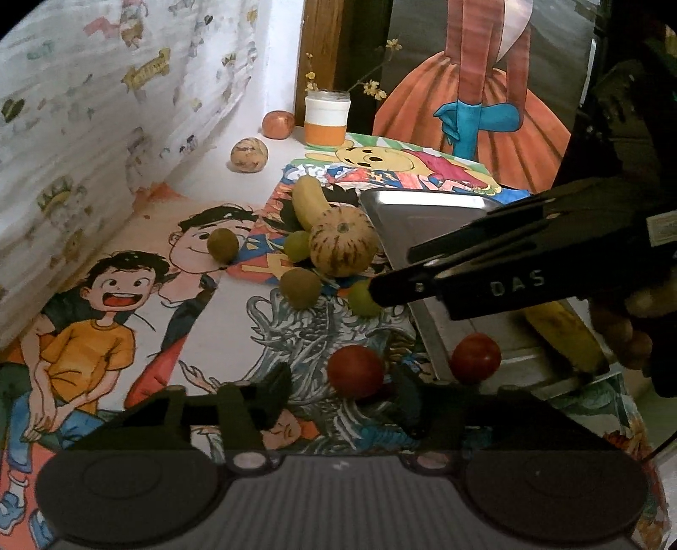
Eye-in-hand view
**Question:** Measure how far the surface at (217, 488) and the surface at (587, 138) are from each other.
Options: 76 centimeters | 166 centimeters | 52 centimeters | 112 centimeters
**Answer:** 112 centimeters

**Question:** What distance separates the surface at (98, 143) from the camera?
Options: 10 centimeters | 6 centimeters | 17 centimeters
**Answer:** 17 centimeters

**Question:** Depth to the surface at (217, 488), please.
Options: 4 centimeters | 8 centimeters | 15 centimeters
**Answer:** 4 centimeters

